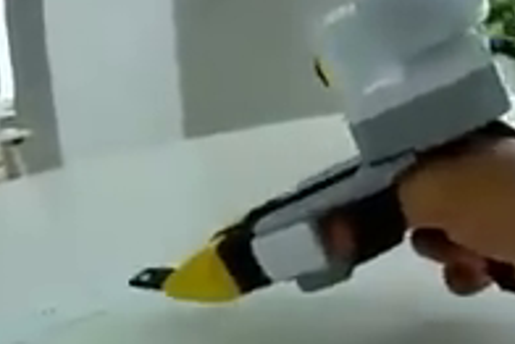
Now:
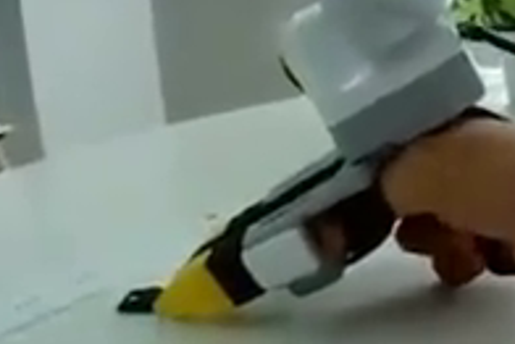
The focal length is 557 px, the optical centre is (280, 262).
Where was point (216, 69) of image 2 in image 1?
[236, 84]
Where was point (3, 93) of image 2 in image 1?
[23, 97]
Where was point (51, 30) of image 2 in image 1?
[73, 37]
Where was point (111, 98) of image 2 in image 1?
[130, 108]
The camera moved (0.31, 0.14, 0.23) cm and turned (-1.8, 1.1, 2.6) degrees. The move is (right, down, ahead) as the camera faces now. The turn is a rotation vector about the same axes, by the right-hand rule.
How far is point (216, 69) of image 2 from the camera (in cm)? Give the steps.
In image 1: (236, 84)
Lens distortion: too large to triangulate
Estimated depth ≈ 305.2 cm
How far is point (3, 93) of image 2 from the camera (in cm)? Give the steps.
In image 1: (23, 97)
Lens distortion: too large to triangulate
Estimated depth ≈ 240.0 cm
